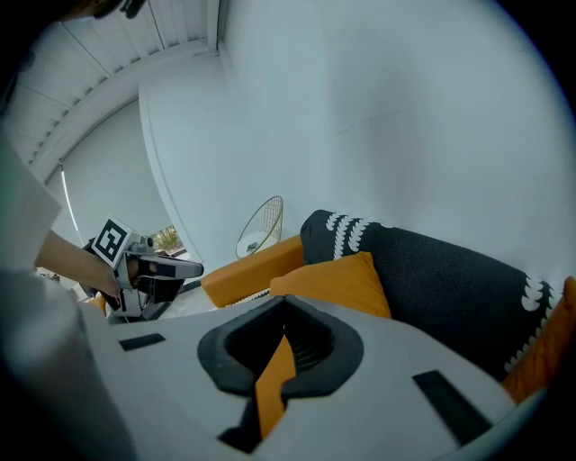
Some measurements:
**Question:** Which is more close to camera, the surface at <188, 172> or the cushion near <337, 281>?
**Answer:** the cushion near <337, 281>

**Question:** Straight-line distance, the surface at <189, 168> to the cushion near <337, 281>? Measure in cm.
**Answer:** about 150.5 centimetres

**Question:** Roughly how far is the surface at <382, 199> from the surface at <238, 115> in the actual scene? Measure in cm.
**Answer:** about 148.4 centimetres

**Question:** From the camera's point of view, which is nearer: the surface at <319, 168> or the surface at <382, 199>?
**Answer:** the surface at <382, 199>

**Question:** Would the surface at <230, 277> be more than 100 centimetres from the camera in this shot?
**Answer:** no

